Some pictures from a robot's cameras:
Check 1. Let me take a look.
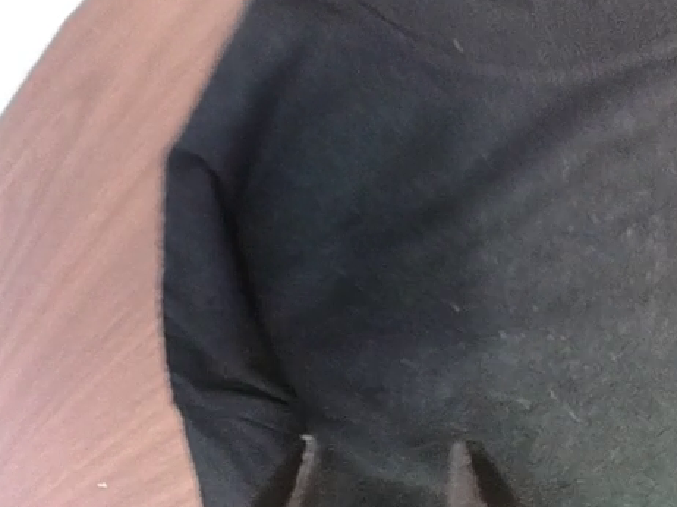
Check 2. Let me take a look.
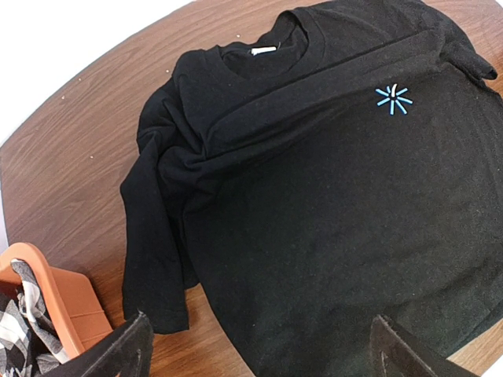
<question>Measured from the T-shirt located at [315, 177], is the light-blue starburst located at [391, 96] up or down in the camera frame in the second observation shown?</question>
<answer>up</answer>
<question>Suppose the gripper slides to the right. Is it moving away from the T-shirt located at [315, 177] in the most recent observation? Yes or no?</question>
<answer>no</answer>
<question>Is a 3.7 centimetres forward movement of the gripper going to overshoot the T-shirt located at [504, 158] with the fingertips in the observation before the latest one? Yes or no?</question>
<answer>no</answer>
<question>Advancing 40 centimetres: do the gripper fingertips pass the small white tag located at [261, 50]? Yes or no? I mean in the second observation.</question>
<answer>yes</answer>
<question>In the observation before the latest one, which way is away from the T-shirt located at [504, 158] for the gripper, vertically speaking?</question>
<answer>down</answer>
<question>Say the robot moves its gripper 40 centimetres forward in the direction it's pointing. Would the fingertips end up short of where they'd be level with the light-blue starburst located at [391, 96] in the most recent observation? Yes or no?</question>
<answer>no</answer>
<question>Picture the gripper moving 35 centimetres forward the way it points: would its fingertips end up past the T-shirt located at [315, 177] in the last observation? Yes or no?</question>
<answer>yes</answer>
